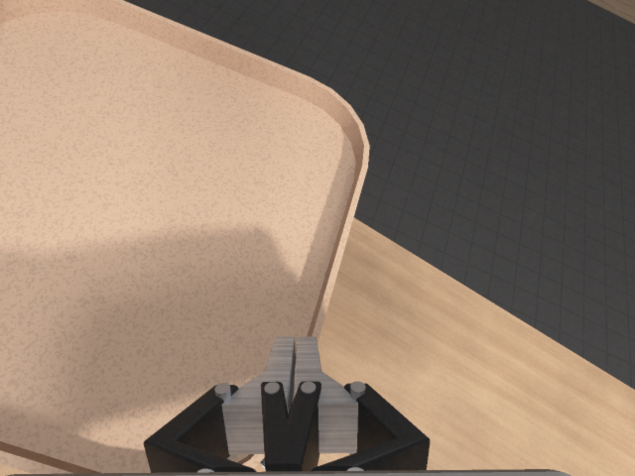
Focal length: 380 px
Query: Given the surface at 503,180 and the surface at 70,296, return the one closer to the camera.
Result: surface at 70,296
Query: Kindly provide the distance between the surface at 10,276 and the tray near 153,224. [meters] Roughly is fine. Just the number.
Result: 0.06
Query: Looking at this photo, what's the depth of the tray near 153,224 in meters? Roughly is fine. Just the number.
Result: 0.19
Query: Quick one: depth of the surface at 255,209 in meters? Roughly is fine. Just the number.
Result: 0.21
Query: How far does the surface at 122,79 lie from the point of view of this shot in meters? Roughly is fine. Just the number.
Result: 0.23
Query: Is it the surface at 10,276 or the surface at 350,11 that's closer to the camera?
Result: surface at 10,276
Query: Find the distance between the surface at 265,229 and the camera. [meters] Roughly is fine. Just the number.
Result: 0.21
